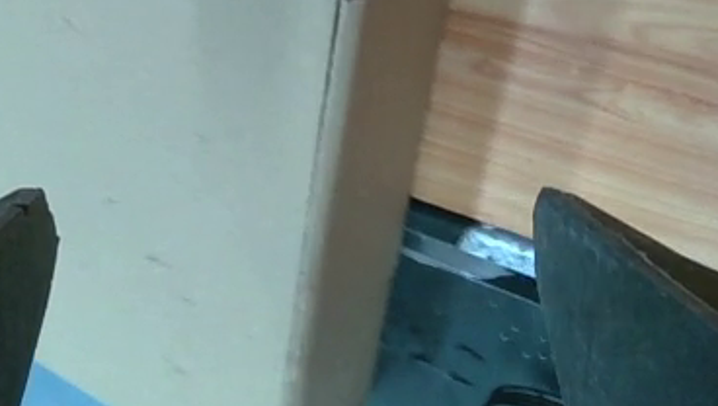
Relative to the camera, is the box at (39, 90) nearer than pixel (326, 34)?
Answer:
No
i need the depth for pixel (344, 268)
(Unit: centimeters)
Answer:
About 24 cm
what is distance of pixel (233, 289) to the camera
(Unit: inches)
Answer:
About 9 in
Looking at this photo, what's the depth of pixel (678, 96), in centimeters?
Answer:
About 22 cm
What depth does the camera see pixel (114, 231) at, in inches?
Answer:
About 10 in
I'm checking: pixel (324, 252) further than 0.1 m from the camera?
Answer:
Yes
